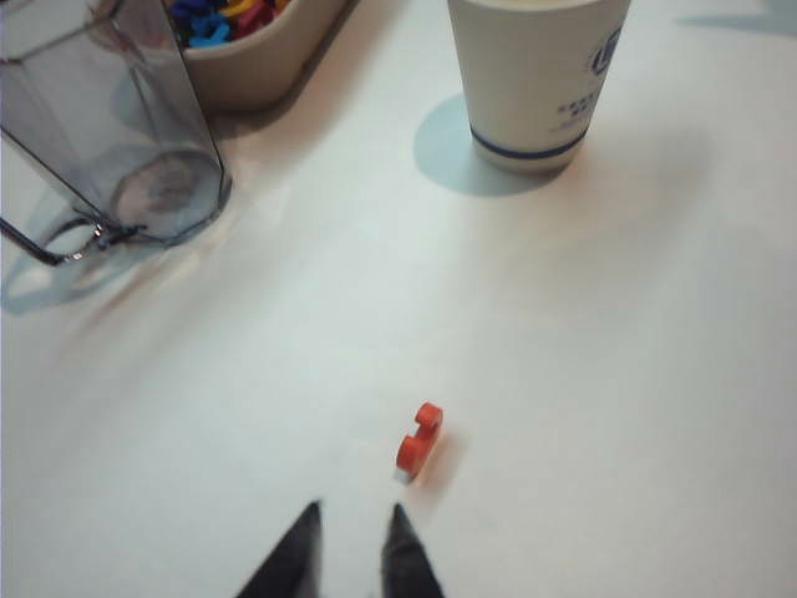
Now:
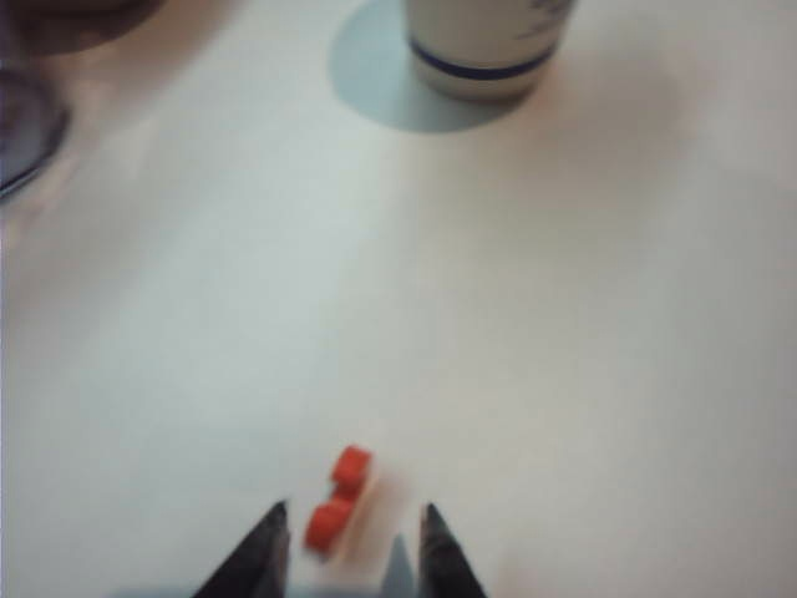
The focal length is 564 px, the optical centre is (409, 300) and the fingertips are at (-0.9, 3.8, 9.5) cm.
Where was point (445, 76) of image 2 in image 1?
[498, 156]
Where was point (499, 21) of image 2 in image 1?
[537, 120]
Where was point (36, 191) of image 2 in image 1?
[210, 233]
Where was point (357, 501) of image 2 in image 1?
[433, 441]
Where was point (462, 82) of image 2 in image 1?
[511, 161]
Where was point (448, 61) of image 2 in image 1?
[499, 146]
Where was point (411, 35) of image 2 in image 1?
[472, 126]
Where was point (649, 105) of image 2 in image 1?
[661, 177]
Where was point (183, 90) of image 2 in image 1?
[310, 165]
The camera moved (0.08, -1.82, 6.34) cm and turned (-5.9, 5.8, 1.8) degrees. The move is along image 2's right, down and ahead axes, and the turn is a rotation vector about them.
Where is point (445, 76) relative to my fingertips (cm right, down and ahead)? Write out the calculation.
In image 1: (498, 156)
Lens distortion: small
Without the rotation = (498, 156) rotated by (5.9, -5.8, -1.8) degrees = (437, 92)
Disparity in y = 92 - 76 = 16 px
Pixels from centre = 92 - 300 = -208 px
Depth = (focal length * move down - pixels from centre * move ahead) / disparity = (564 * (-1.82) - (-208) * 6.34) / 16 = (-1026.48 - (-1318.72)) / 16 = 292.24 / 16 = 18.3 cm
Right of the camera = (x - centre x) * depth / focal length = (445 - 409) * 18.3 / 564 = 1.2 cm
Down from the camera = (y - centre y) * depth / focal length = (76 - 300) * 18.3 / 564 = -7.3 cm
From the fingertips = (right, down, depth) - fingertips = (1.2, -7.3, 18.3) - (-0.9, 3.8, 9.5) = (2.1, -11.1, 8.8) cm
Between the fingers? no
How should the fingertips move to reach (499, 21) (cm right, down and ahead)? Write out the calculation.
In image 1: (537, 120)
Lens distortion: small
Without the rotation = (537, 120) rotated by (5.9, -5.8, -1.8) degrees = (475, 54)
Disparity in y = 54 - 21 = 33 px
Pixels from centre = 54 - 300 = -246 px
Depth = (focal length * move down - pixels from centre * move ahead) / disparity = (564 * (-1.82) - (-246) * 6.34) / 33 = (-1026.48 - (-1559.64)) / 33 = 533.16 / 33 = 16.2 cm
Right of the camera = (x - centre x) * depth / focal length = (499 - 409) * 16.2 / 564 = 2.6 cm
Down from the camera = (y - centre y) * depth / focal length = (21 - 300) * 16.2 / 564 = -8.0 cm
From the fingertips = (right, down, depth) - fingertips = (2.6, -8.0, 16.2) - (-0.9, 3.8, 9.5) = (3.5, -11.8, 6.7) cm
Between the fingers? no
